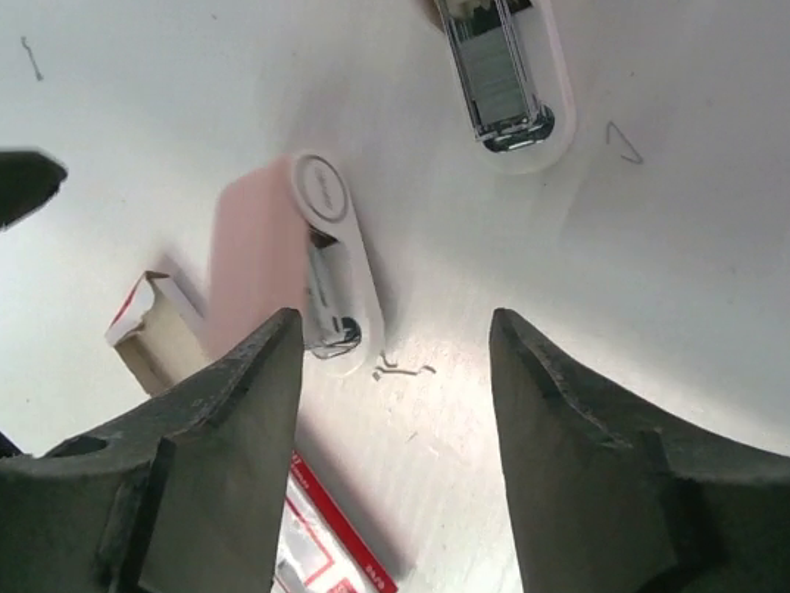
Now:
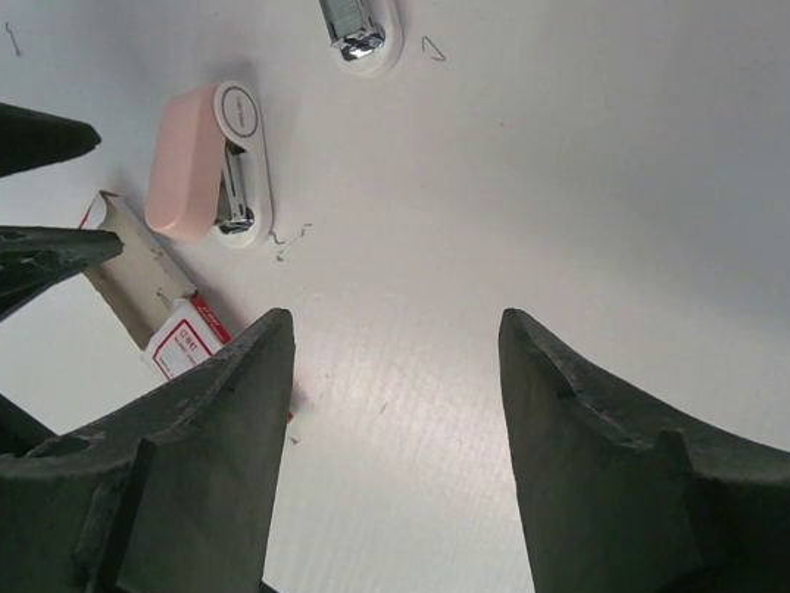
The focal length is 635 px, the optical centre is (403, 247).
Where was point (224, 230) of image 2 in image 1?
[318, 354]
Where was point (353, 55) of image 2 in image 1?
[503, 146]
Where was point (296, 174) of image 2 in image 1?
[407, 285]
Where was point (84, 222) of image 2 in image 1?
[130, 305]
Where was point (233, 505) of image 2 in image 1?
on the gripper
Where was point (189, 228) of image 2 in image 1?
hidden
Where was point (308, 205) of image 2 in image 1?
[423, 328]
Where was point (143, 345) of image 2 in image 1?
hidden
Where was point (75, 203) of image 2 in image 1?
[118, 272]
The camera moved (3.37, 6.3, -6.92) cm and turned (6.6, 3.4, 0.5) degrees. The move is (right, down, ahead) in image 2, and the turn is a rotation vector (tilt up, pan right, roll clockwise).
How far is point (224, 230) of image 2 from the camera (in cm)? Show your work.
In image 1: (318, 354)
Lens distortion: small
Without the rotation = (318, 354) rotated by (-6.6, -3.4, -0.5) degrees = (278, 433)
Disparity in y = 433 - 230 = 203 px
Pixels from centre = 433 - 247 = 186 px
Depth = (focal length · move down - pixels from centre · move ahead) / disparity = (635 · 6.3 - 186 · (-6.92)) / 203 = (4000.5 - (-1287.12)) / 203 = 5287.62 / 203 = 26.0 cm
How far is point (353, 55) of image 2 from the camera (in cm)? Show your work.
In image 1: (503, 146)
Lens distortion: small
Without the rotation = (503, 146) rotated by (-6.6, -3.4, -0.5) degrees = (463, 220)
Disparity in y = 220 - 55 = 165 px
Pixels from centre = 220 - 247 = -27 px
Depth = (focal length · move down - pixels from centre · move ahead) / disparity = (635 · 6.3 - (-27) · (-6.92)) / 165 = (4000.5 - 186.84) / 165 = 3813.66 / 165 = 23.1 cm
